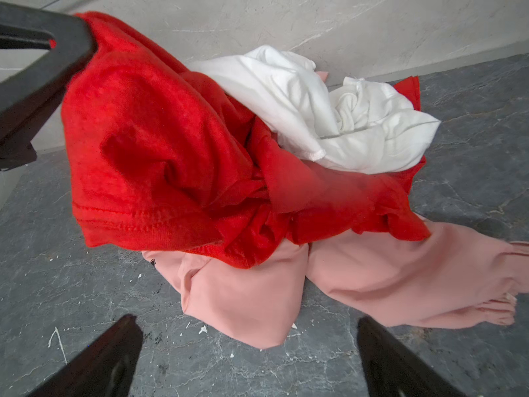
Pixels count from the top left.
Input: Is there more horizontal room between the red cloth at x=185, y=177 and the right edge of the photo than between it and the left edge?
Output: yes
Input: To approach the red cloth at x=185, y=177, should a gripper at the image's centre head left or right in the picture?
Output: left
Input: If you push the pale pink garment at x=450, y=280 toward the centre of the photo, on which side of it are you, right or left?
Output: right
